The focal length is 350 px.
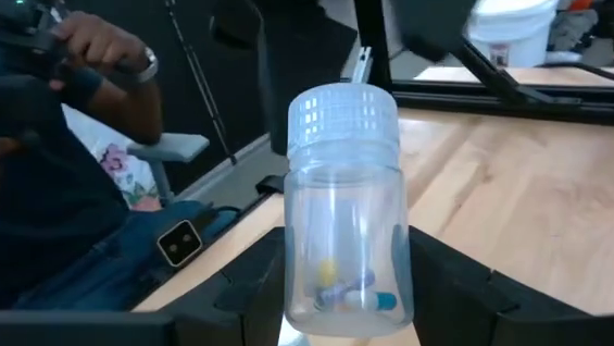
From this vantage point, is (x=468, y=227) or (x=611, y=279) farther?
(x=468, y=227)

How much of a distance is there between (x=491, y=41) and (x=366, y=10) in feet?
5.97

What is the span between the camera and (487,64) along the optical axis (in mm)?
491

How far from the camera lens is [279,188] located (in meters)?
0.49

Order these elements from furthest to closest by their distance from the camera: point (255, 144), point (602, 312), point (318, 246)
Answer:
1. point (255, 144)
2. point (602, 312)
3. point (318, 246)

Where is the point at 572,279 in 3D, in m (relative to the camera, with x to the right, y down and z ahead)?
(0.213, 0.085, 0.278)

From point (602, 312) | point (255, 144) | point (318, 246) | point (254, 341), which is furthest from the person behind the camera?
point (255, 144)

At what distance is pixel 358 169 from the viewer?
9.1 cm

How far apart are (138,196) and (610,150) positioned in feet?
6.25

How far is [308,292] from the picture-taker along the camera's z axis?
0.286ft

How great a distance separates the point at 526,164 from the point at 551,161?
0.03m

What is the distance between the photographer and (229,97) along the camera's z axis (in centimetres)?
237.7

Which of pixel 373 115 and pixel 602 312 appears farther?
pixel 602 312

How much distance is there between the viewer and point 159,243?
0.38m

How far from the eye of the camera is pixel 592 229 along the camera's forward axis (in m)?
0.31

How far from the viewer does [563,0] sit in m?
2.11

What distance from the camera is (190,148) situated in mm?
1032

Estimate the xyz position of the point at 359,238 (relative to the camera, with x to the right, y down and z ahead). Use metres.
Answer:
(0.013, 0.016, 0.087)

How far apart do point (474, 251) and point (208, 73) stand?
2148mm

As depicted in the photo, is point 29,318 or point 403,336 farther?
point 403,336

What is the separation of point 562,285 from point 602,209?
0.11m

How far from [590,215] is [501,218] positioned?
0.07 m

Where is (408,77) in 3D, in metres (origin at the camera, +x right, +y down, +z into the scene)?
(0.193, -0.181, 0.672)
